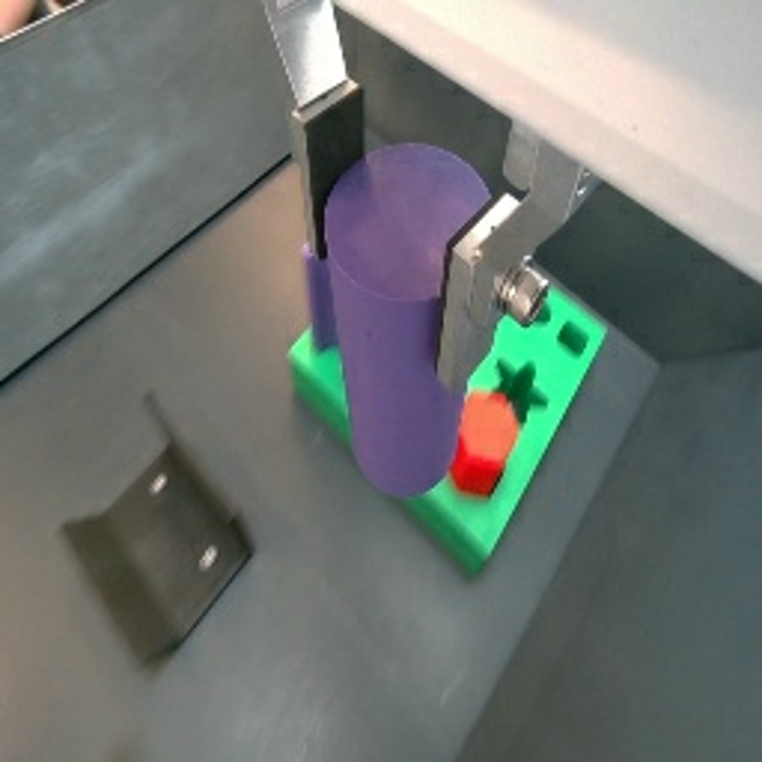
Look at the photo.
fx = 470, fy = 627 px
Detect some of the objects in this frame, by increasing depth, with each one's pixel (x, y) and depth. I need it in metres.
red hexagonal block: [489, 427]; 0.364 m
black metal bracket: [165, 552]; 0.409 m
green shape sorter board: [564, 340]; 0.493 m

